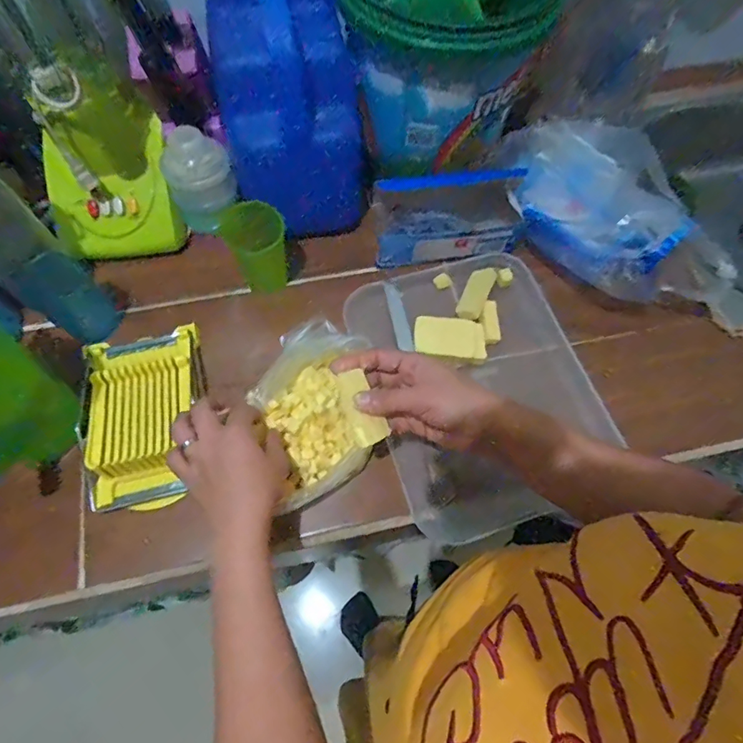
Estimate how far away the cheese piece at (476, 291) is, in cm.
57.7
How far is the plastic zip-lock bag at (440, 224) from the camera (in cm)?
57.5
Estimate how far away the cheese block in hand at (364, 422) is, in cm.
40.4
